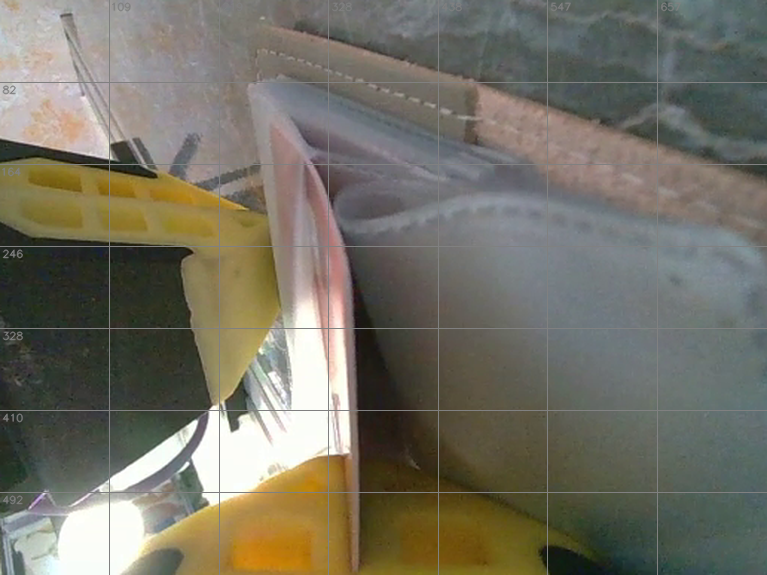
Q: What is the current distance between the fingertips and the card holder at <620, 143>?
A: That's about 6.7 cm.
